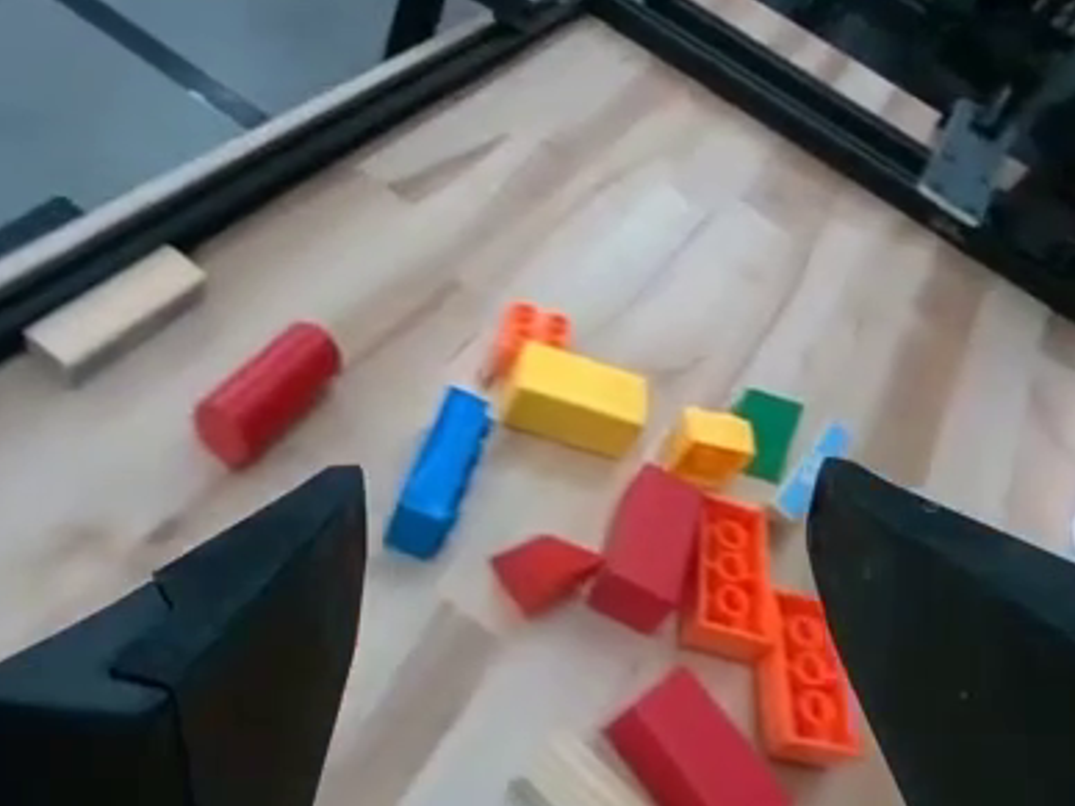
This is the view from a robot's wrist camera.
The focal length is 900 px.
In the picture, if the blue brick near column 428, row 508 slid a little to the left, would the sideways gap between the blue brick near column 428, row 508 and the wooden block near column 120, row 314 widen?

No

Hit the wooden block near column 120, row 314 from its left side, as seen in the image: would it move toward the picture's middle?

Yes

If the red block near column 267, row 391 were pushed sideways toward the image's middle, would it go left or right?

Right

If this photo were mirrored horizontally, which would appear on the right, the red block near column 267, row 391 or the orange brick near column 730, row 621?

The red block

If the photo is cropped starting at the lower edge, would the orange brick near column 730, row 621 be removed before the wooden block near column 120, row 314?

Yes

